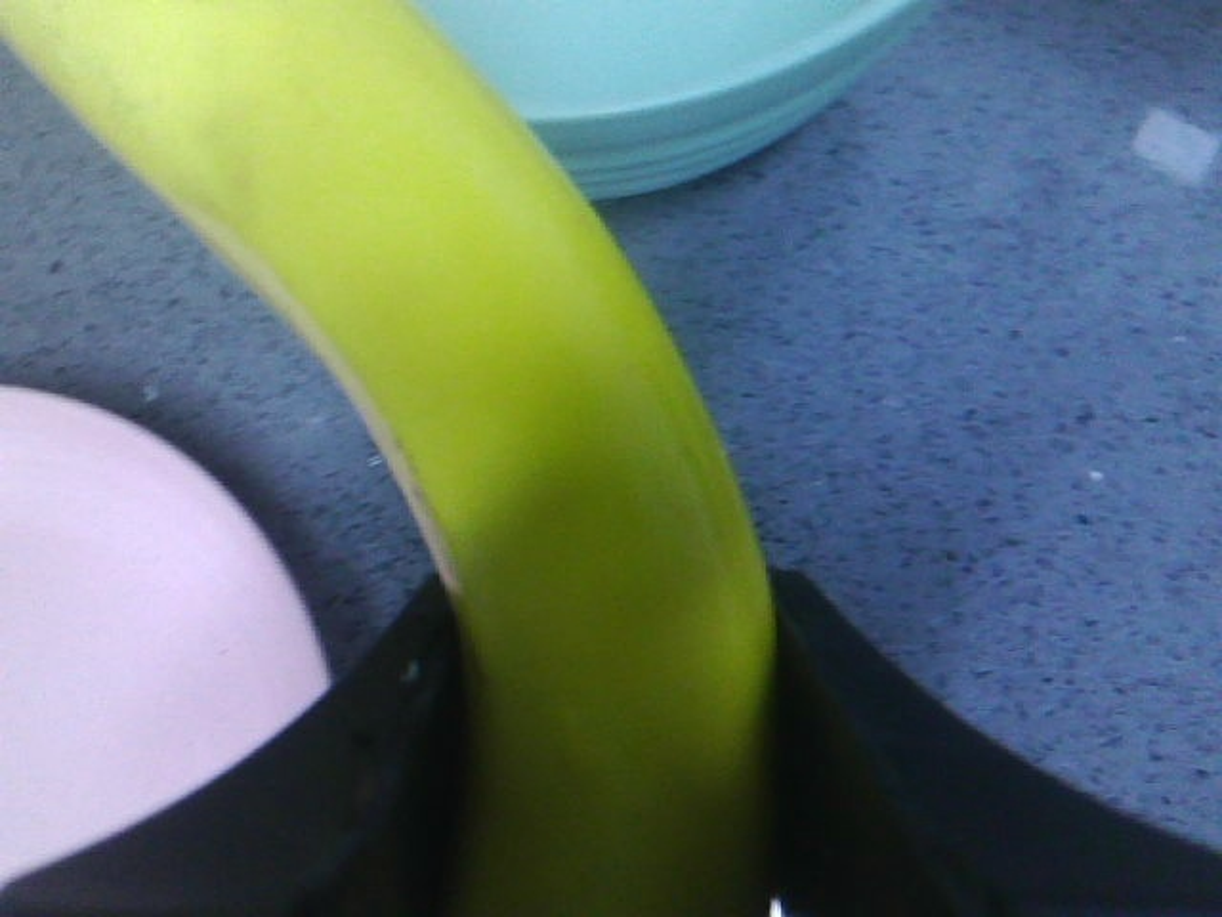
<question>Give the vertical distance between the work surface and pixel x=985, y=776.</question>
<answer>0.155 m</answer>
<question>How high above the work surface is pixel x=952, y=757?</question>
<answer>0.153 m</answer>
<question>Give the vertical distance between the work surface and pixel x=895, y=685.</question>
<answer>0.143 m</answer>
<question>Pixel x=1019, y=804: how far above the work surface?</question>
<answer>0.158 m</answer>
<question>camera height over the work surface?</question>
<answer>0.229 m</answer>
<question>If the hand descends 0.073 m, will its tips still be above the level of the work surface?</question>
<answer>yes</answer>
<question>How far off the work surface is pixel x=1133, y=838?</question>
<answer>0.160 m</answer>
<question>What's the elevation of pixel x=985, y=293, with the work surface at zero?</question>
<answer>0.000 m</answer>
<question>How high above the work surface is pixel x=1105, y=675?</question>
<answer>0.000 m</answer>
